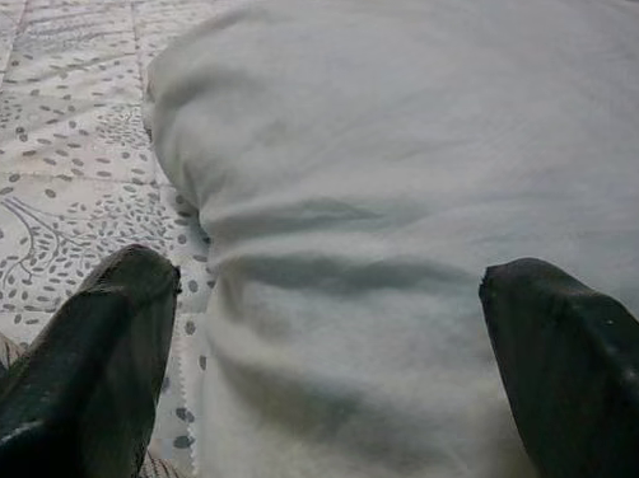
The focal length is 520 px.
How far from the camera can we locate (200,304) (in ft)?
0.888

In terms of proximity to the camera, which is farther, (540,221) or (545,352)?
(540,221)

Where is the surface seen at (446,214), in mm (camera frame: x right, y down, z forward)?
(36, -7, 151)

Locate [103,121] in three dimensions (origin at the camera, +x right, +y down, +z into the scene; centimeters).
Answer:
(-15.8, -8.6, 37.5)

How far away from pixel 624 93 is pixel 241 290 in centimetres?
15.7

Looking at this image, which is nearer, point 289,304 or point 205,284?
point 289,304

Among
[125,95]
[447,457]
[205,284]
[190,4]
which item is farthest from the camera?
[190,4]

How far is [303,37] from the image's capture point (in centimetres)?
24.6

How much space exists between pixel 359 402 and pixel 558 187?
8.2 cm

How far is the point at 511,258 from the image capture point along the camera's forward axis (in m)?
0.135

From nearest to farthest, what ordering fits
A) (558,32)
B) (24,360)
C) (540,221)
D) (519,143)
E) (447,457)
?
(24,360), (447,457), (540,221), (519,143), (558,32)

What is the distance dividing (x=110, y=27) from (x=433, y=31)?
403 mm

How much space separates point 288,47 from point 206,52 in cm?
6.2

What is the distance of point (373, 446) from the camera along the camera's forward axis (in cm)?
12.9

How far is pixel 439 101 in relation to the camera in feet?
0.613

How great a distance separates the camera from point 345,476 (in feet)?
0.429

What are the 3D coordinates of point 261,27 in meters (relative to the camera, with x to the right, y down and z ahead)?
(-0.031, -0.111, 0.274)

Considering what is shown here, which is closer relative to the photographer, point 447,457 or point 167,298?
point 167,298

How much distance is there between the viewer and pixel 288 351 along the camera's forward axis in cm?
16.4

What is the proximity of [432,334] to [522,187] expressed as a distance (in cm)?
5.2

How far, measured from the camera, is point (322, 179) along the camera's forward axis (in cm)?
18.5

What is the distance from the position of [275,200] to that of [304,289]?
42mm

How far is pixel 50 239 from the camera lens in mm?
272
